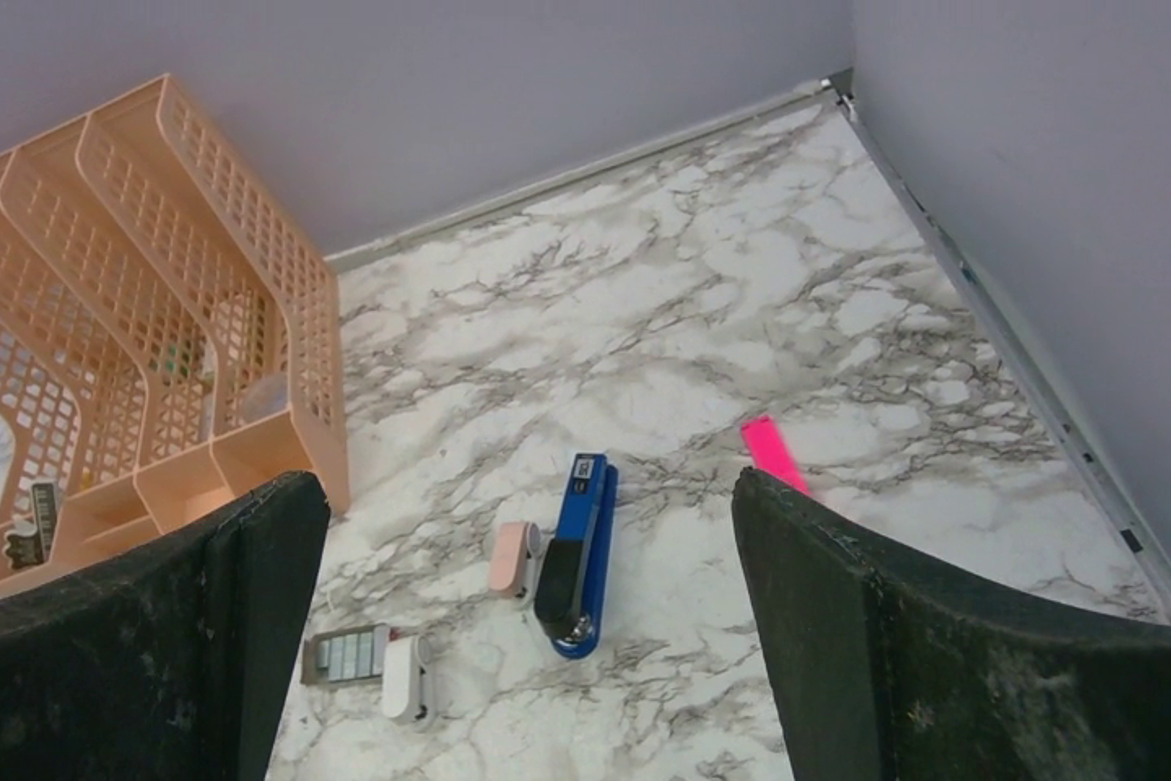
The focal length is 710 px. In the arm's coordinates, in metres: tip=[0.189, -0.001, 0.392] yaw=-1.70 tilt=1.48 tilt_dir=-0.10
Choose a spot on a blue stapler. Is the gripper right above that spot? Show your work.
Blue stapler: at (568, 606)
Going straight down, the gripper lands at: (731, 749)
Gap right in the picture ≈ -0.090 m
Gap up in the picture ≈ 0.084 m
Picture right, in the arm's axes = (cos(yaw), sin(yaw)) = (cos(-1.70), sin(-1.70)) = (-0.129, -0.992)
Picture up, in the arm's axes = (-sin(yaw), cos(yaw)) = (0.992, -0.129)
Move = gap right × picture right + gap up × picture up = -0.090 × (-0.129, -0.992) + 0.084 × (0.992, -0.129) = (0.095, 0.078) m
Goal = tip + move = (0.189, -0.001) + (0.095, 0.078) = (0.284, 0.077) m
Length of the move = √(0.095² + 0.078²) = 0.123 m
Lined up (within 0.02 m)? 0.123 ≥ 0.02, so no
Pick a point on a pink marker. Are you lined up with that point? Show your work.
Pink marker: at (763, 443)
Going straight down, the gripper lands at: (731, 749)
Gap right in the picture ≈ 0.056 m
Gap up in the picture ≈ 0.211 m
Picture right, in the arm's axes = (cos(yaw), sin(yaw)) = (cos(-1.70), sin(-1.70)) = (-0.129, -0.992)
Picture up, in the arm's axes = (-sin(yaw), cos(yaw)) = (0.992, -0.129)
Move = gap right × picture right + gap up × picture up = 0.056 × (-0.129, -0.992) + 0.211 × (0.992, -0.129) = (0.202, -0.083) m
Goal = tip + move = (0.189, -0.001) + (0.202, -0.083) = (0.391, -0.084) m
Length of the move = √(0.202² + (-0.083)²) = 0.218 m
Lined up (within 0.02 m)? 0.218 ≥ 0.02, so no
